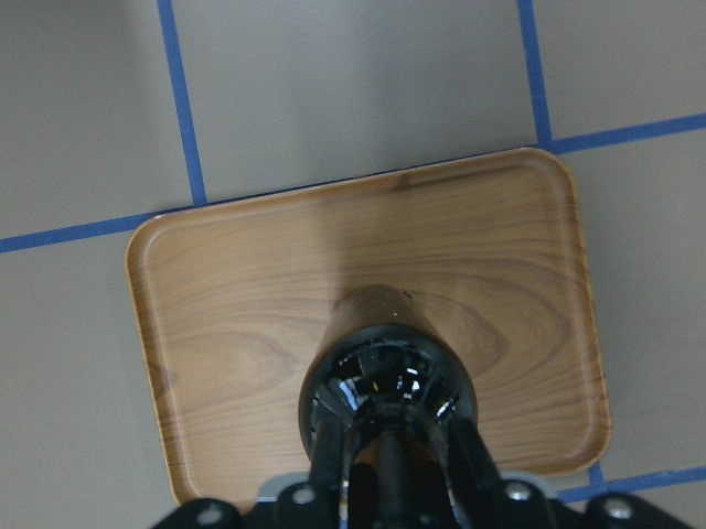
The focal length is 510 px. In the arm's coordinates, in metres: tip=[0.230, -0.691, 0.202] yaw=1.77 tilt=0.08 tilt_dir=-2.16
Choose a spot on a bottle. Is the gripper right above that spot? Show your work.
Bottle: pixel (386, 386)
Going straight down, the gripper lands at: (390, 333)
Gap right in the image ≈ -0.003 m
Gap up in the image ≈ 0.017 m (as if seen from straight overhead; perspective puts the point's pixel below the landing spot)
Image right, in the arm's axes = (cos(yaw), sin(yaw)) = (cos(1.77), sin(1.77)) = (-0.198, 0.980)
Image up, in the arm's axes = (-sin(yaw), cos(yaw)) = (-0.980, -0.198)
Move = gap right × image right + gap up × image up = -0.003 × (-0.198, 0.980) + 0.017 × (-0.980, -0.198) = (-0.016, -0.006) m
Target = tip + move = (0.230, -0.691) + (-0.016, -0.006) = (0.214, -0.697) m
Distance to move = √((-0.016)² + (-0.006)²) = 0.017 m
Lined up (within 0.02 m)? 0.017 < 0.02, so yes
